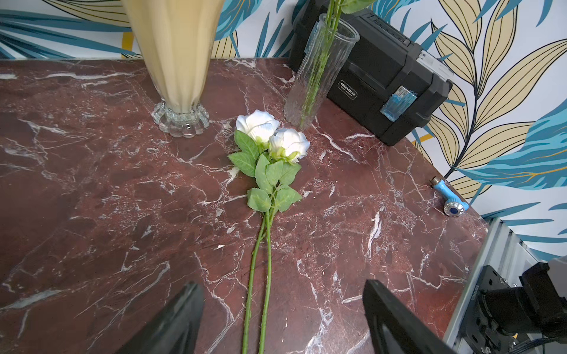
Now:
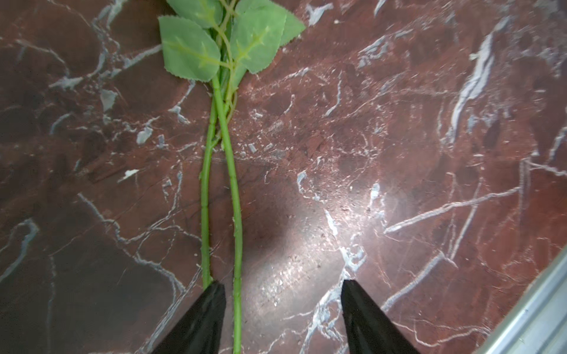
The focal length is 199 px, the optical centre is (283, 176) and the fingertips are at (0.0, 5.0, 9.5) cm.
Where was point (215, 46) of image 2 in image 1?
[270, 199]
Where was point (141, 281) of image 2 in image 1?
[211, 308]
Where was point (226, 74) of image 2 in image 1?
[271, 210]
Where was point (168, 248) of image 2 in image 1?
[229, 290]
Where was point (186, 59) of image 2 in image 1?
[257, 202]
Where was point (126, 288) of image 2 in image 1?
[202, 312]
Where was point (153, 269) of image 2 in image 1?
[219, 302]
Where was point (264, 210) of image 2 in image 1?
[280, 277]
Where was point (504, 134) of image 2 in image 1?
[394, 257]
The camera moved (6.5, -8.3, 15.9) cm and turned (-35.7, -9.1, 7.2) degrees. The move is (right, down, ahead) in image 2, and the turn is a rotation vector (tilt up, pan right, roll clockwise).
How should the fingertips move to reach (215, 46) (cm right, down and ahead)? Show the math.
Match in image 1: (270, 199)
Lens distortion: small
Corrected for the turn = (270, 199) rotated by (35.7, 9.1, -7.2) degrees = (298, 65)
Disparity in x = 298 - 215 = 83 px
Pixels from centre = 298 - 283 = 15 px
Depth = (focal length * move right - pixels from centre * move ahead) / disparity = (199 * 6.5 - 15 * 15.9) / 83 = (1293.5 - 238.5) / 83 = 1055 / 83 = 12.7 cm
Right of the camera ~ -4.3 cm
Down from the camera ~ -7.8 cm
Offset = (right, down, depth) - fingertips = (-4.3, -7.8, 12.7) - (0.0, 5.0, 9.5) = (-4.3, -12.8, 3.2) cm
If I closed now, would that point be between the fingertips? no
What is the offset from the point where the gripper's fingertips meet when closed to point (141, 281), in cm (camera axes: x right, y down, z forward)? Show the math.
Match in image 1: (211, 308)
Lens distortion: small
Corrected for the turn = (211, 308) rotated by (35.7, 9.1, -7.2) degrees = (261, 171)
Disparity in x = 261 - 141 = 120 px
Pixels from centre = 261 - 283 = -22 px
Depth = (focal length * move right - pixels from centre * move ahead) / disparity = (199 * 6.5 - (-22) * 15.9) / 120 = (1293.5 - (-349.8)) / 120 = 1643.3 / 120 = 13.7 cm
Right of the camera ~ -9.8 cm
Down from the camera ~ 6.8 cm
Offset = (right, down, depth) - fingertips = (-9.8, 6.8, 13.7) - (0.0, 5.0, 9.5) = (-9.8, 1.8, 4.2) cm
If I closed now, would that point be between the fingertips? no
